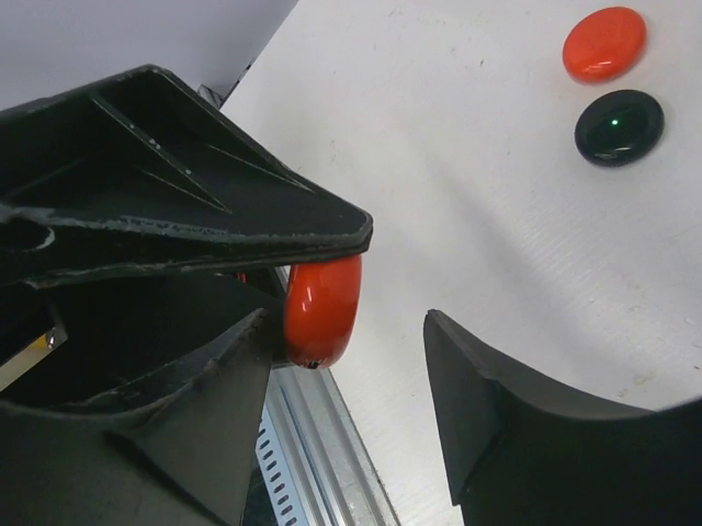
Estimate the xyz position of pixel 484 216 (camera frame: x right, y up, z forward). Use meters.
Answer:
(0.102, 0.038, 0.330)

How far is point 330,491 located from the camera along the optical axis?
37.4cm

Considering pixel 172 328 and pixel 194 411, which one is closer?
pixel 194 411

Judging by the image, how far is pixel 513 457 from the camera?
0.068 metres

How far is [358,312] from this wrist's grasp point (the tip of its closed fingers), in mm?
241

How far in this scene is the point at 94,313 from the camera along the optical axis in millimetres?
148

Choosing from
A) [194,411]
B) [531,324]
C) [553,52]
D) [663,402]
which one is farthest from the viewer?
[553,52]

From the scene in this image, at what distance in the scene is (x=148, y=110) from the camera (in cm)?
12.5

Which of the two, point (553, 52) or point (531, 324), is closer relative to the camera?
point (531, 324)

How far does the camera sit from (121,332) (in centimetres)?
14.5

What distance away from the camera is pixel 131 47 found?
22.61 inches

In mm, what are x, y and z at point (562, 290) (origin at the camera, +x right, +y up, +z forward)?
(141, -17, 286)

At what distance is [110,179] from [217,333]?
65mm

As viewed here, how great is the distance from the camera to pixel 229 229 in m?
0.104

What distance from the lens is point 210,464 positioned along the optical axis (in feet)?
0.272

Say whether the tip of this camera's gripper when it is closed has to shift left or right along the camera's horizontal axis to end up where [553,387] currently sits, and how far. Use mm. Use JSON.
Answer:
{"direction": "right", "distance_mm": 39}

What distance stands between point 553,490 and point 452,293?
27.9 centimetres

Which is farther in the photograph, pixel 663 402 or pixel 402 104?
pixel 402 104

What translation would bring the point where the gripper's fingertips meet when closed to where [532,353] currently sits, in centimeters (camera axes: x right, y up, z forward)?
(12.4, -4.2, 14.0)

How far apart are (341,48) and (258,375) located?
17.23 inches

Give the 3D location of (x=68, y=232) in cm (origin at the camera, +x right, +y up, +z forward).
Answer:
(-5.9, 0.7, 8.8)

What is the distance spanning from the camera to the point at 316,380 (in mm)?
407

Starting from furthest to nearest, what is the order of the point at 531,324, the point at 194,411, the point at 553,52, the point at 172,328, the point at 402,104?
the point at 402,104, the point at 553,52, the point at 531,324, the point at 172,328, the point at 194,411

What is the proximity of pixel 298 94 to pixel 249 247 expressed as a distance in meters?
0.443

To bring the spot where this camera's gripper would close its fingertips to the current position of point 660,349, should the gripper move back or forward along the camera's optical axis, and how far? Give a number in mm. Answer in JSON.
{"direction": "forward", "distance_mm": 98}

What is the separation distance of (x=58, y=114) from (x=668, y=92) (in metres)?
0.326

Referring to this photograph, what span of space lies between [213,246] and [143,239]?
0.050 feet
